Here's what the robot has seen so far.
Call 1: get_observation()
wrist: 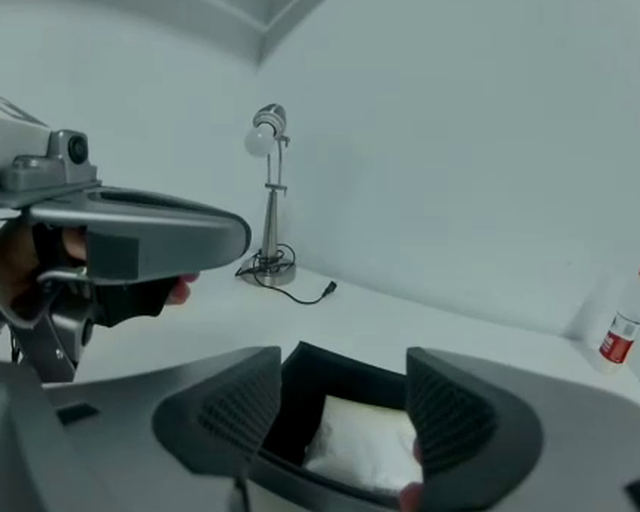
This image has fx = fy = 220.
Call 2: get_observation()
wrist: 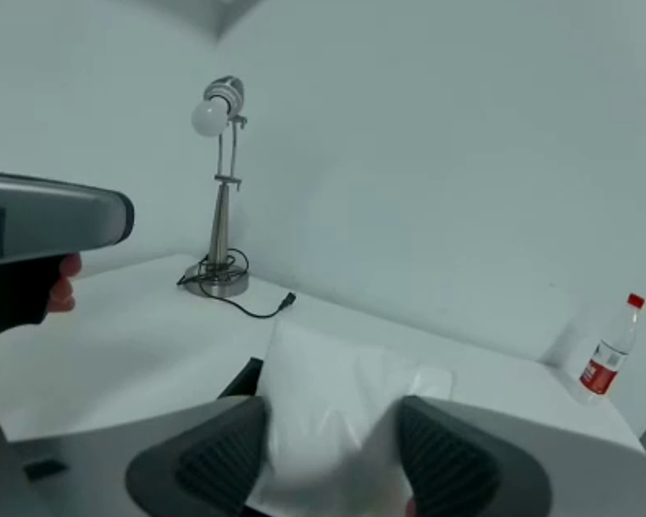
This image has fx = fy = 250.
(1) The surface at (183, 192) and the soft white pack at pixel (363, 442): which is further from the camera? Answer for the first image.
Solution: The surface at (183, 192)
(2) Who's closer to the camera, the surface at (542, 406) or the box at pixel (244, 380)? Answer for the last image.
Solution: The box at pixel (244, 380)
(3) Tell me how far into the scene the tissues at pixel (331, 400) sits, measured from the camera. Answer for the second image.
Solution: ~9.2 cm
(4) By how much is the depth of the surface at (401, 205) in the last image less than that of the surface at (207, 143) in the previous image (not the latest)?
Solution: 13.3 cm
